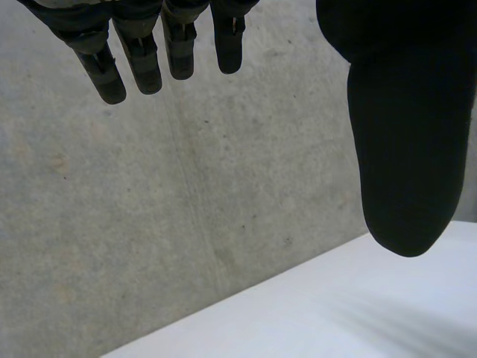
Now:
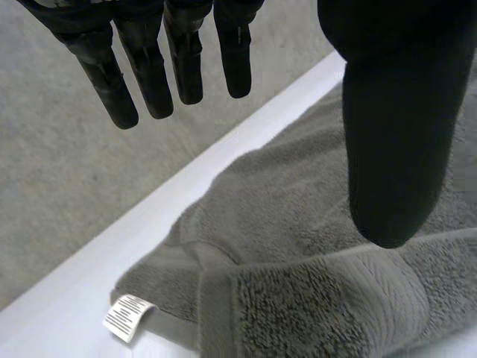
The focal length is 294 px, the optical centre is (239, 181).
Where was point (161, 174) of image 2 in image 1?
[185, 307]
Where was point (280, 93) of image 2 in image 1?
[327, 253]
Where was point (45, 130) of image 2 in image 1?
[99, 243]
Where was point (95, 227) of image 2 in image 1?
[103, 346]
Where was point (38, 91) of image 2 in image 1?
[108, 208]
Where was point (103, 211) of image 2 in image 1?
[118, 331]
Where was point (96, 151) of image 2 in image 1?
[134, 271]
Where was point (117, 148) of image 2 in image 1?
[154, 272]
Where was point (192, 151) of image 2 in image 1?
[223, 291]
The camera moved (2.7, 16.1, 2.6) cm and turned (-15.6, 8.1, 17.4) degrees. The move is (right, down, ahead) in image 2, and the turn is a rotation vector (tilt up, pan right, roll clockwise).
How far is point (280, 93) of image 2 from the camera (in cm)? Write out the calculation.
In image 1: (327, 253)
Lens distortion: small
With the camera's turn undone = (327, 253) rotated by (15.6, -8.1, -17.4) degrees = (287, 150)
Shift in y = 150 - 93 = 57 px
Pixels from centre = 150 - 181 = -31 px
Depth = (focal length * move down - pixels from centre * move ahead) / shift = (294 * 16.1 - (-31) * 2.6) / 57 = (4733.4 - (-80.6)) / 57 = 4814 / 57 = 84.5 cm
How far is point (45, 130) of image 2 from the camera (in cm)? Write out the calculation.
In image 1: (99, 243)
Lens distortion: small
With the camera's turn undone = (99, 243) rotated by (15.6, -8.1, -17.4) degrees = (66, 211)
Shift in y = 211 - 130 = 81 px
Pixels from centre = 211 - 181 = 30 px
Depth = (focal length * move down - pixels from centre * move ahead) / shift = (294 * 16.1 - 30 * 2.6) / 81 = (4733.4 - 78) / 81 = 4655.4 / 81 = 57.5 cm
